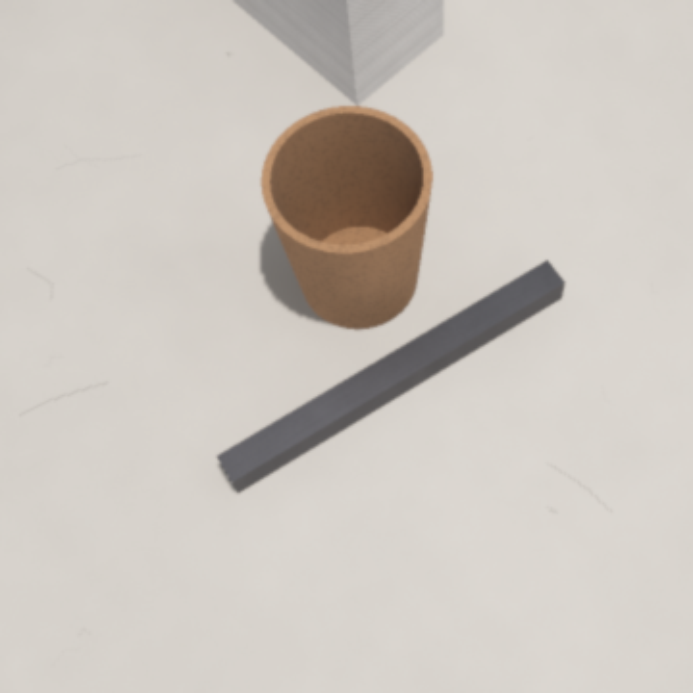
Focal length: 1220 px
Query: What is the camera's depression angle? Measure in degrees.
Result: 66
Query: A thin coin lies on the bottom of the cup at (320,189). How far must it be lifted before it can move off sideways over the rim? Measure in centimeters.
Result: 6
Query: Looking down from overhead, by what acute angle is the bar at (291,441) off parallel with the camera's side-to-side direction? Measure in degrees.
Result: 31
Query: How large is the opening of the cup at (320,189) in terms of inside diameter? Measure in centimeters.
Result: 4
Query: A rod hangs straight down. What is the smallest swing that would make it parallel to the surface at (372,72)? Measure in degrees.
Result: 0
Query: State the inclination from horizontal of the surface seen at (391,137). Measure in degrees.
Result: 85
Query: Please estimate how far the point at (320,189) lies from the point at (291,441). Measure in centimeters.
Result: 8
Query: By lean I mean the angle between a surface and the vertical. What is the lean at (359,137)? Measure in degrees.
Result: 5
